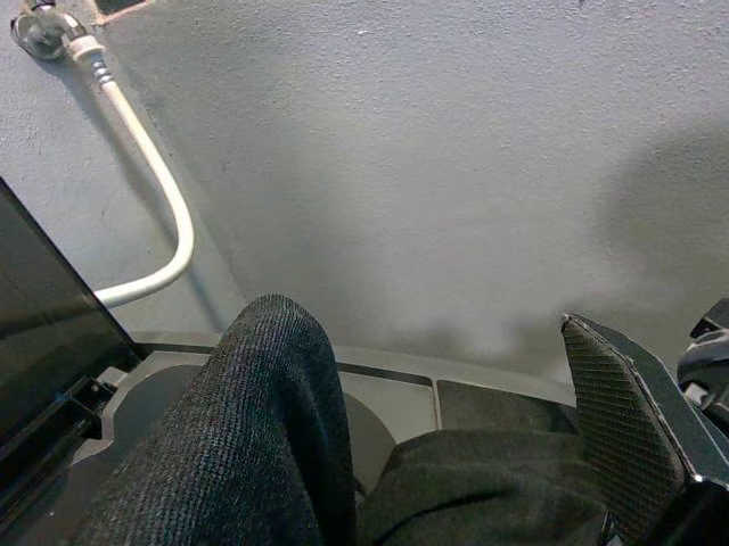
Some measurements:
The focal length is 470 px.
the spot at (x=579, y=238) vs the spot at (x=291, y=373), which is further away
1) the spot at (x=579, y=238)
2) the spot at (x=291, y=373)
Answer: 1) the spot at (x=579, y=238)
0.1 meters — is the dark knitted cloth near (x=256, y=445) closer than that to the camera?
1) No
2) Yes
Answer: 2) Yes
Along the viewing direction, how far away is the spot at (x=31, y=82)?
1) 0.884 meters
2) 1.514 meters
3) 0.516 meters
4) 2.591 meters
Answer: 3) 0.516 meters
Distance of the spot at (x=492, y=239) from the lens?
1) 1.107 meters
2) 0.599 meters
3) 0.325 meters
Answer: 2) 0.599 meters
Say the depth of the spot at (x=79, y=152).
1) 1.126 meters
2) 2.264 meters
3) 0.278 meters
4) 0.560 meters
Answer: 4) 0.560 meters
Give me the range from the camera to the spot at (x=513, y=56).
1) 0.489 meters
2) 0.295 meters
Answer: 1) 0.489 meters
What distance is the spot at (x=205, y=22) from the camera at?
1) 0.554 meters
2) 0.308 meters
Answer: 1) 0.554 meters
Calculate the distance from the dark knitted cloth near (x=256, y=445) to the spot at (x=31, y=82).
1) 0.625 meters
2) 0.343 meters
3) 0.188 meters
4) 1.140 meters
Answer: 1) 0.625 meters
